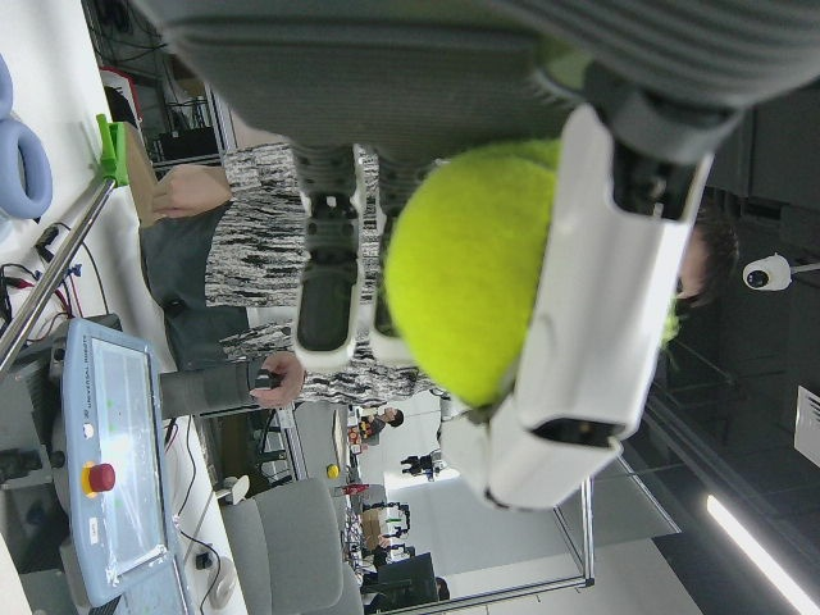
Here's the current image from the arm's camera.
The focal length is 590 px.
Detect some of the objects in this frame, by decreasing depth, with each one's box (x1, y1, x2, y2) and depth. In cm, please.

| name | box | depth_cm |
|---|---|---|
| gray office chair | [222, 479, 347, 615] | 210.7 |
| green plastic clamp | [96, 114, 129, 187] | 97.6 |
| blue ring | [0, 119, 53, 219] | 59.1 |
| blue ring | [0, 55, 13, 120] | 57.6 |
| metal rod | [0, 178, 115, 382] | 57.0 |

